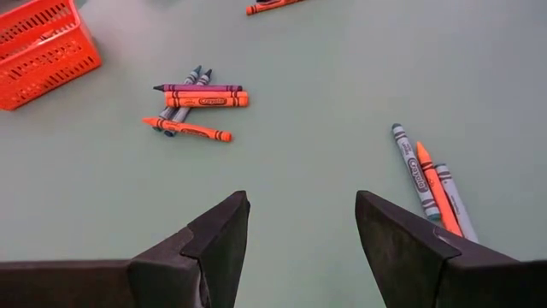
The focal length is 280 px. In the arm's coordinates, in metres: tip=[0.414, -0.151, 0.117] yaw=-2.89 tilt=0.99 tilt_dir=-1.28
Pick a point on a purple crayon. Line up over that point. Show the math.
Purple crayon: pixel (192, 88)
Where the gripper would land: (302, 275)
Gap right in the image ≈ -0.103 m
Gap up in the image ≈ 0.179 m
Image right, in the arm's axes = (cos(yaw), sin(yaw)) = (cos(-2.89), sin(-2.89)) = (-0.969, -0.249)
Image up, in the arm's axes = (-sin(yaw), cos(yaw)) = (0.249, -0.969)
Move = gap right × image right + gap up × image up = -0.103 × (-0.969, -0.249) + 0.179 × (0.249, -0.969) = (0.144, -0.148) m
Goal = tip + move = (0.414, -0.151) + (0.144, -0.148) = (0.558, -0.299) m
Distance to move = √(0.144² + (-0.148)²) = 0.206 m
Lined up before moving (within 0.02 m)? 0.206 ≥ 0.02, so no
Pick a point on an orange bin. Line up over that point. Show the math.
Orange bin: pixel (48, 50)
Where the gripper would land: (302, 275)
Gap right in the image ≈ -0.274 m
Gap up in the image ≈ 0.235 m
Image right, in the arm's axes = (cos(yaw), sin(yaw)) = (cos(-2.89), sin(-2.89)) = (-0.969, -0.249)
Image up, in the arm's axes = (-sin(yaw), cos(yaw)) = (0.249, -0.969)
Move = gap right × image right + gap up × image up = -0.274 × (-0.969, -0.249) + 0.235 × (0.249, -0.969) = (0.324, -0.159) m
Goal = tip + move = (0.414, -0.151) + (0.324, -0.159) = (0.738, -0.310) m
Distance to move = √(0.324² + (-0.159)²) = 0.361 m
Lined up before moving (within 0.02 m)? 0.361 ≥ 0.02, so no
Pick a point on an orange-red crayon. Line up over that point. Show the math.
Orange-red crayon: pixel (156, 122)
Where the gripper would land: (302, 275)
Gap right in the image ≈ -0.136 m
Gap up in the image ≈ 0.142 m
Image right, in the arm's axes = (cos(yaw), sin(yaw)) = (cos(-2.89), sin(-2.89)) = (-0.969, -0.249)
Image up, in the arm's axes = (-sin(yaw), cos(yaw)) = (0.249, -0.969)
Move = gap right × image right + gap up × image up = -0.136 × (-0.969, -0.249) + 0.142 × (0.249, -0.969) = (0.167, -0.104) m
Goal = tip + move = (0.414, -0.151) + (0.167, -0.104) = (0.581, -0.255) m
Distance to move = √(0.167² + (-0.104)²) = 0.197 m
Lined up before moving (within 0.02 m)? 0.197 ≥ 0.02, so no
